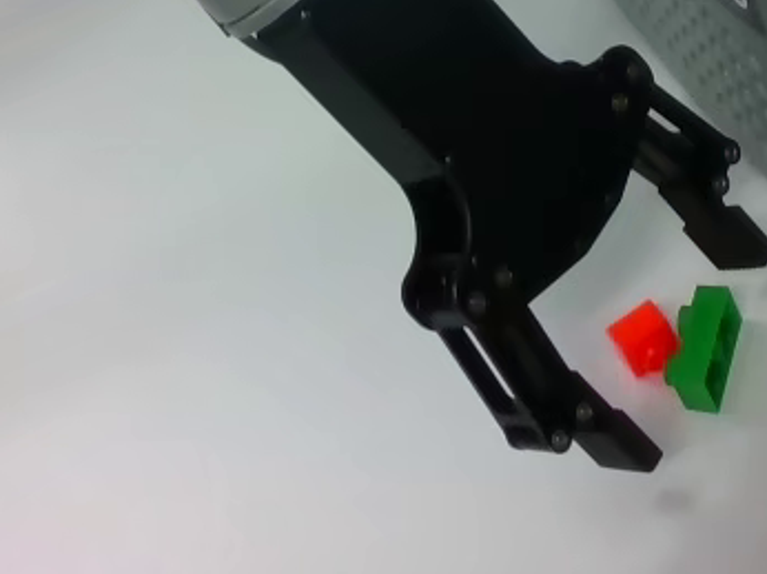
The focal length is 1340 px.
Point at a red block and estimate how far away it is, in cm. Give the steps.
Pixel: (639, 340)
Endpoints: (621, 361), (671, 323)
Apparent size = √((671 - 621)² + (361 - 323)²) = 63 px
Physical size ≈ 1.7 cm
Distance from the camera = focal length × physical size / apparent size = 1340 × 1.7 / 63 = 36.2 cm
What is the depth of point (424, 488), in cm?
38.0
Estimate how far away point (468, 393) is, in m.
0.397
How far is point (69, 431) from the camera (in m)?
0.453
